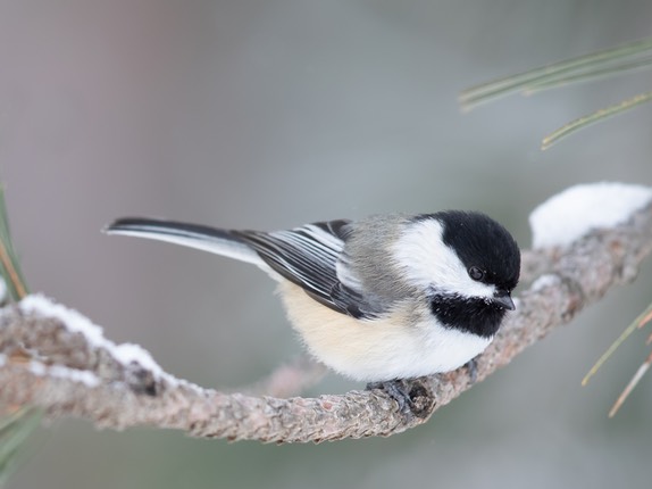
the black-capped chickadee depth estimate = 14 inches.
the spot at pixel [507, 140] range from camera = 16 inches.
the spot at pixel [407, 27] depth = 18 inches.
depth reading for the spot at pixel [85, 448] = 16 inches.
